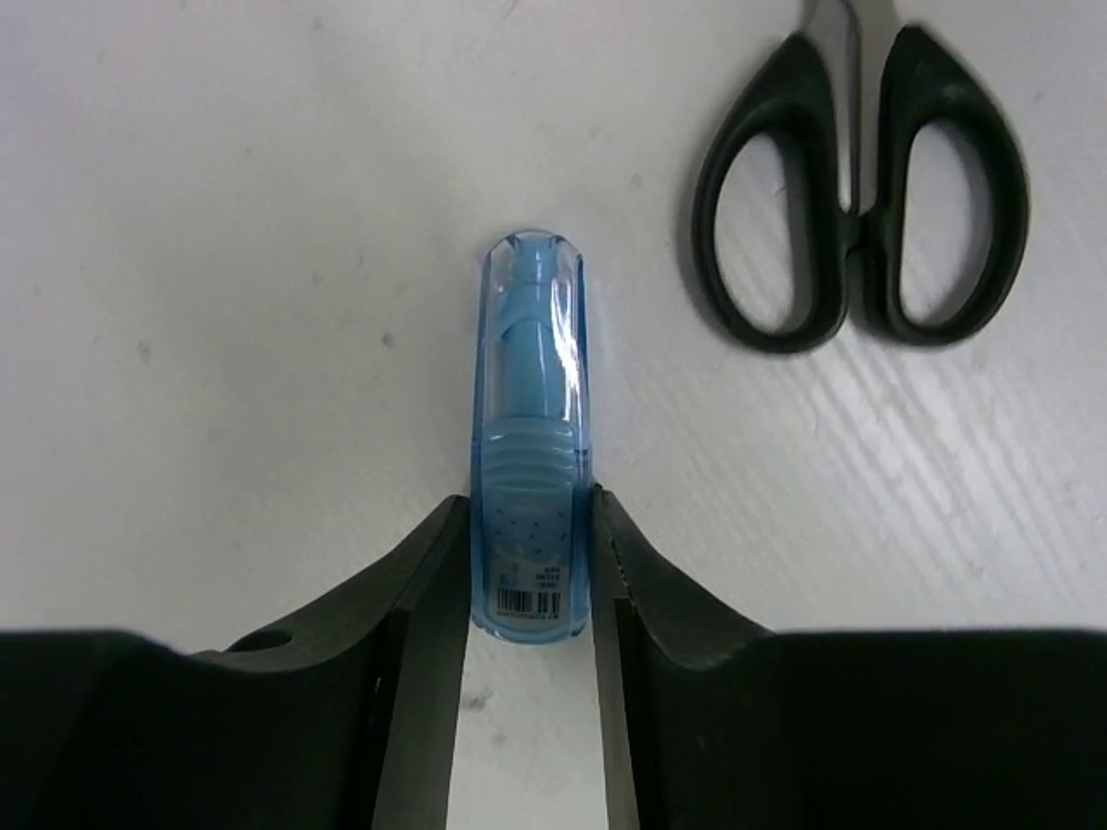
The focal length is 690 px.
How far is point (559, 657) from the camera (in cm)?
15.8
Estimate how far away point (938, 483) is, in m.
0.146
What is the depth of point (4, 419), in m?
0.157
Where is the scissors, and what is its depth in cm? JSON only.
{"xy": [905, 85], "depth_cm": 12.8}
